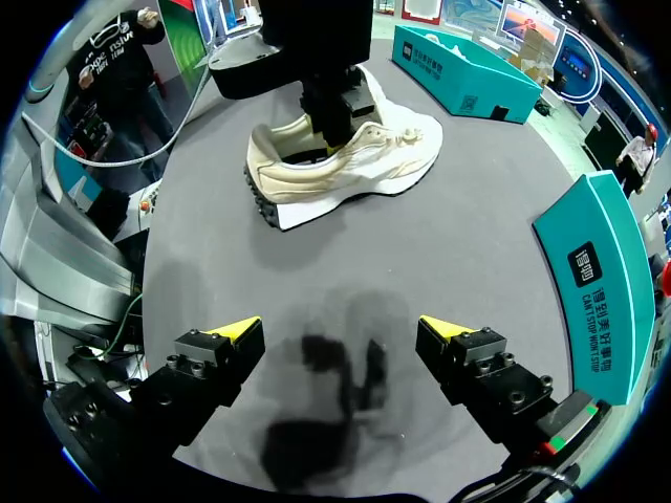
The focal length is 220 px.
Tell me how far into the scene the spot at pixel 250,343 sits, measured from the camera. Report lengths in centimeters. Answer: The spot at pixel 250,343 appears at a camera distance of 9.0 centimeters.
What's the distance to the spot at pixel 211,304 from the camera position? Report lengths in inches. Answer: The spot at pixel 211,304 has a depth from the camera of 9.1 inches.
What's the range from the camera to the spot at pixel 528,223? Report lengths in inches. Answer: The depth of the spot at pixel 528,223 is 10.8 inches.
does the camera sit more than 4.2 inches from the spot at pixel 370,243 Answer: yes
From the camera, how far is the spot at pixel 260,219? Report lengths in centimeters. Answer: In camera coordinates, the spot at pixel 260,219 has a depth of 28.0 centimeters.
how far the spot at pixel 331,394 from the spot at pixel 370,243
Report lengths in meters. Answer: Going straight from the spot at pixel 331,394 to the spot at pixel 370,243 covers 0.178 meters.
